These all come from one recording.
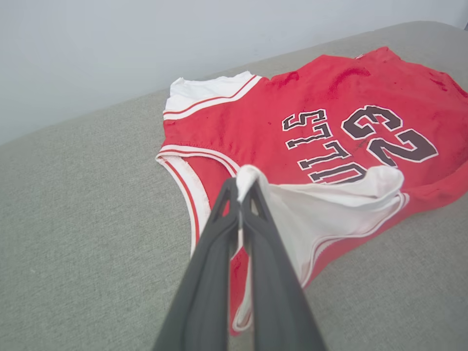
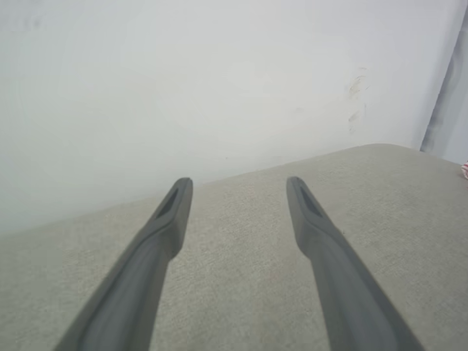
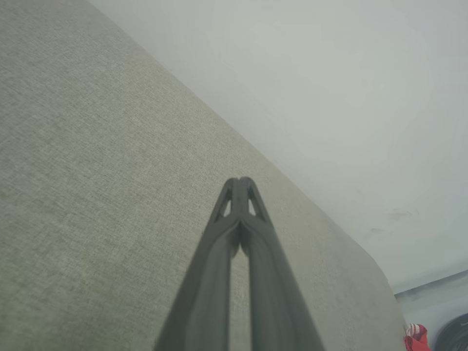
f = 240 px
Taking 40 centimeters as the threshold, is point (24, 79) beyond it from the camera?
no
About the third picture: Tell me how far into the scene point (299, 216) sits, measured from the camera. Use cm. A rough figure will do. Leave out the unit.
40
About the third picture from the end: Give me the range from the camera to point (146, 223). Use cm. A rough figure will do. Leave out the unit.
25
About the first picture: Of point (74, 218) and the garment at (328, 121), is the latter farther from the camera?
yes
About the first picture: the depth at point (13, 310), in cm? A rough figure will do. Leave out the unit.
22
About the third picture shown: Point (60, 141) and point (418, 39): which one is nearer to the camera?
point (60, 141)
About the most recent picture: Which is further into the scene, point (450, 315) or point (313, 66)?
point (450, 315)
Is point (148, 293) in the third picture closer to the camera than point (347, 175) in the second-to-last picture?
yes
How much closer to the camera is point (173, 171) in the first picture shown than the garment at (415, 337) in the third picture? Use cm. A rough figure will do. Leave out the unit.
19
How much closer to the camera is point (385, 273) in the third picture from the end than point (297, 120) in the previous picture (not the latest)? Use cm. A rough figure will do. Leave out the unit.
44
